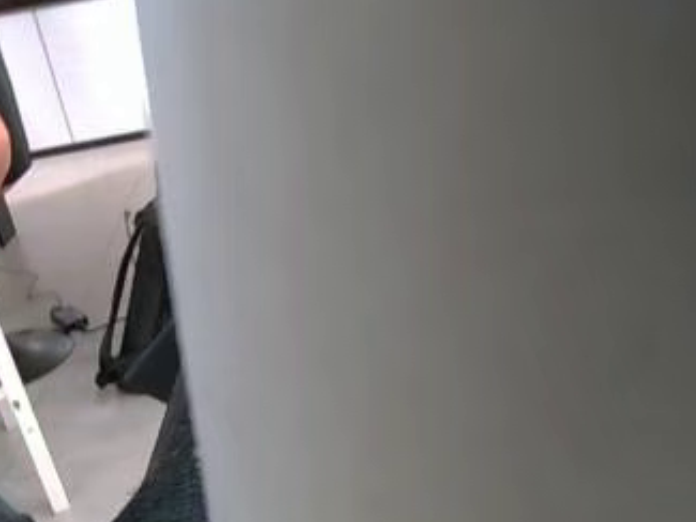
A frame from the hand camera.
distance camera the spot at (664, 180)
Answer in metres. Somewhere near 0.045 m.
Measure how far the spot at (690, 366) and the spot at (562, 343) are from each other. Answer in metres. Estimated: 0.008 m.
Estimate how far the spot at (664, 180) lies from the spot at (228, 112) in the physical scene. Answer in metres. They're about 0.025 m apart.
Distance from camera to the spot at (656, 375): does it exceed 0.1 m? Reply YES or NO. NO
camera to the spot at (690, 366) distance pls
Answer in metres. Roughly 0.049 m from the viewpoint.
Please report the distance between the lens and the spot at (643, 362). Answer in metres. Roughly 0.049 m from the viewpoint.
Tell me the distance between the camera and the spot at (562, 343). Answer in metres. Around 0.049 m.
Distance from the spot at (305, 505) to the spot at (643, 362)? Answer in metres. Around 0.024 m.
